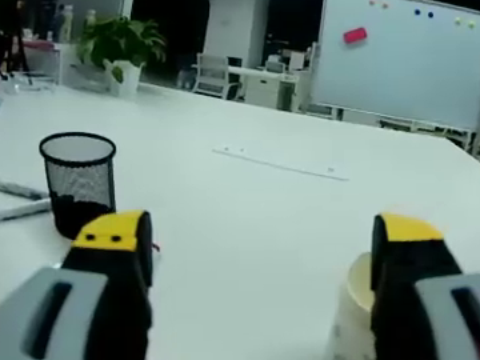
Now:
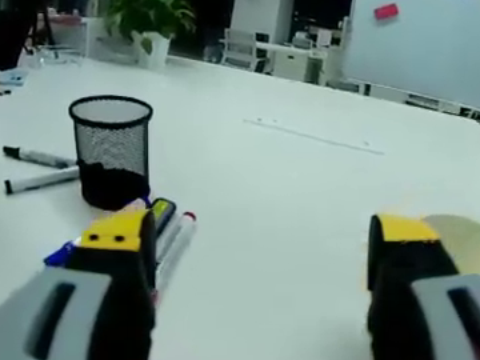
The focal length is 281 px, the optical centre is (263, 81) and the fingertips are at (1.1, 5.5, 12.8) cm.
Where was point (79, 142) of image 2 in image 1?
[50, 176]
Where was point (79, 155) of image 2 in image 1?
[51, 188]
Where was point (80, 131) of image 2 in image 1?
[50, 167]
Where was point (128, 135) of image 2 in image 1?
[94, 172]
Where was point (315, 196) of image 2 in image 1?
[280, 226]
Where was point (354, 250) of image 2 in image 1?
[320, 277]
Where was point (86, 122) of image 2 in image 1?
[55, 160]
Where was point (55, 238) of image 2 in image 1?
[33, 265]
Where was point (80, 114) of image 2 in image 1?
[50, 151]
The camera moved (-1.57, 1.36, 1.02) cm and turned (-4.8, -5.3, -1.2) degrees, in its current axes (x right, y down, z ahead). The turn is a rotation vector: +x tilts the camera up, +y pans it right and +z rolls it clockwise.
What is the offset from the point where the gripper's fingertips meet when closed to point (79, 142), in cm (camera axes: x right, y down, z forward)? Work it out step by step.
In image 1: (50, 176)
Lens distortion: too large to triangulate
Estimated depth ≈ 21.6 cm
Right of the camera ≈ -17.1 cm
Down from the camera ≈ 5.6 cm
Offset = (right, down, depth) - fingertips = (-17.1, 5.6, 21.6) - (1.1, 5.5, 12.8) = (-18.2, 0.1, 8.8) cm
Between the fingers? no
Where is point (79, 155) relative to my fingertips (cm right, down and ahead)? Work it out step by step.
In image 1: (51, 188)
Lens distortion: too large to triangulate
Estimated depth ≈ 22.1 cm
Right of the camera ≈ -17.7 cm
Down from the camera ≈ 7.1 cm
Offset = (right, down, depth) - fingertips = (-17.7, 7.1, 22.1) - (1.1, 5.5, 12.8) = (-18.8, 1.6, 9.3) cm
Between the fingers? no
